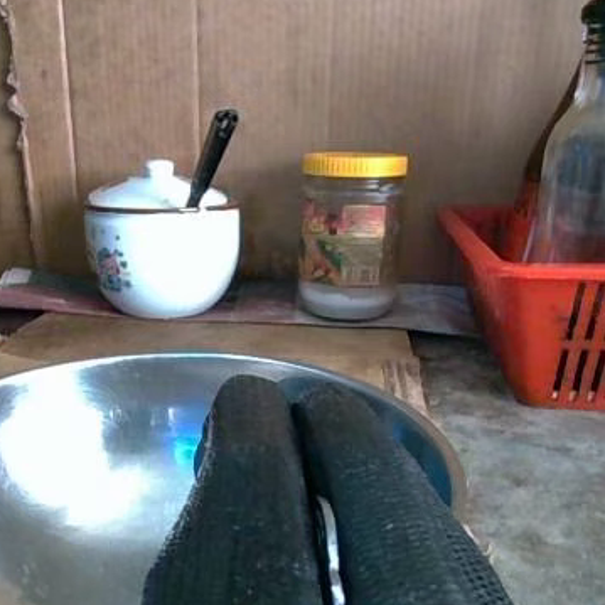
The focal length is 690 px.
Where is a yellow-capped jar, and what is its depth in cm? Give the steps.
Location: (351, 233)
Opposite edges: (350, 319), (355, 152)
Size in pixels = √((355 − 350)² + (319 − 152)²) = 167 px
Actual size ≈ 11.5 cm
Distance = focal length × actual size / size in pixels = 690 × 11.5 / 167 = 47.5 cm
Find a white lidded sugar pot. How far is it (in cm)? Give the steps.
Location: (159, 240)
Opposite edges: (161, 160), (161, 317)
Size in pixels = 317 − 160 = 157 px
Actual size ≈ 11.8 cm
Distance = focal length × actual size / size in pixels = 690 × 11.8 / 157 = 51.9 cm
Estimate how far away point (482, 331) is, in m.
0.456
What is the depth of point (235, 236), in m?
0.507
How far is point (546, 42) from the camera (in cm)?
49.2
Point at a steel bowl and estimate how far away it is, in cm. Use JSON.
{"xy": [12, 524], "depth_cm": 19.9}
